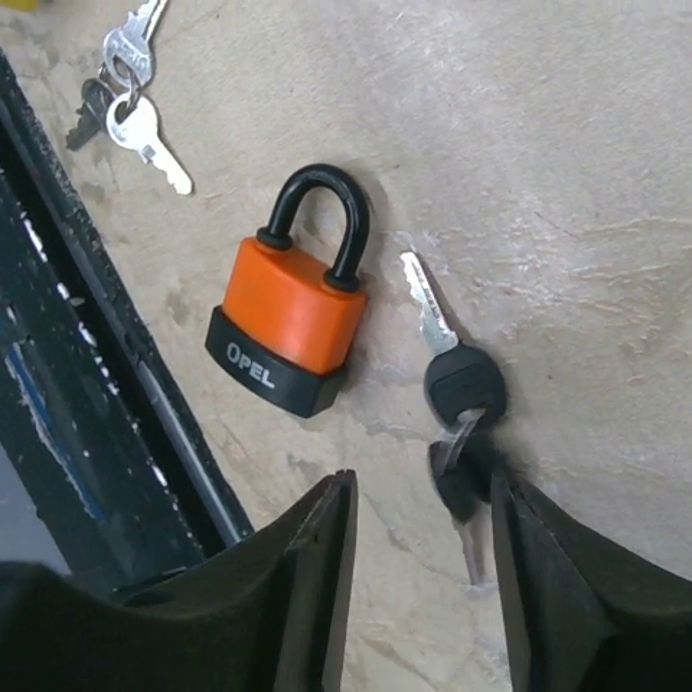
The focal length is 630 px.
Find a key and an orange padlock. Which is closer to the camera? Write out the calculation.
Key: pixel (136, 130), depth: about 21.8 cm
Orange padlock: pixel (284, 320), depth: about 18.5 cm
Compare the depths: 18.5 < 21.8
Closer to the camera: orange padlock
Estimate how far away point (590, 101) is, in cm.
14.6
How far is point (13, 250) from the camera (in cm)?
27.7
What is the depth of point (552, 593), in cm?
9.8
